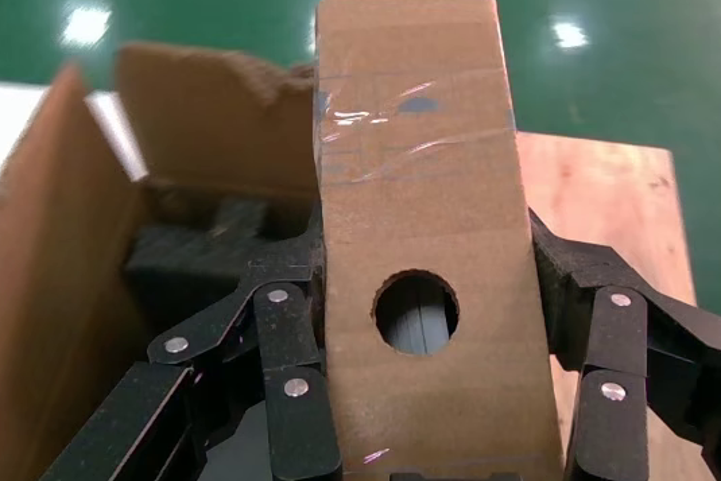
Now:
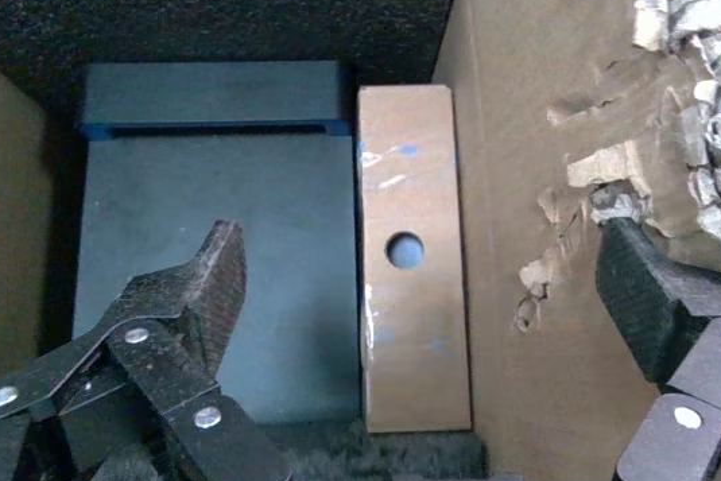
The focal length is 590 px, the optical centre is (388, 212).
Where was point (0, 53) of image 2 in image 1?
[150, 304]
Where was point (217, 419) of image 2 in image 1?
on the gripper
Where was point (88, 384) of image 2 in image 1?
on the gripper
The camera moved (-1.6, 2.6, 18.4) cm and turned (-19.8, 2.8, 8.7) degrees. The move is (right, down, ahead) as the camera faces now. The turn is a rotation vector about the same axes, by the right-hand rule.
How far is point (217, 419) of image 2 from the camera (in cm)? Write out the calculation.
Same point in image 1: it moves with the camera, so can't triangulate
Depth by eye ≈ 8.2 cm
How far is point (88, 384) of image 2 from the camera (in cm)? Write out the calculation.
Same point in image 1: it moves with the camera, so can't triangulate
Depth by eye ≈ 9.6 cm
